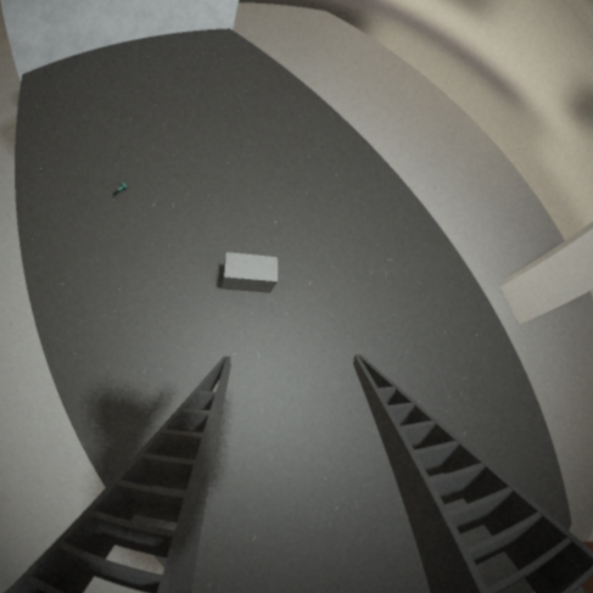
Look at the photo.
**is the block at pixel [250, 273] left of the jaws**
yes

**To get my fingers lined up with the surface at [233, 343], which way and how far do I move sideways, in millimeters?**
Estimate: 54mm left.

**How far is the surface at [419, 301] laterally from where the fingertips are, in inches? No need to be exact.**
My estimate is 9in right.

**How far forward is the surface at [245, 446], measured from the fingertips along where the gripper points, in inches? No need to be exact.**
I'd say 5in.

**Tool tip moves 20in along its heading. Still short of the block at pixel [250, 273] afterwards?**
no

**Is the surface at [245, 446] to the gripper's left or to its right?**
Left, I think.

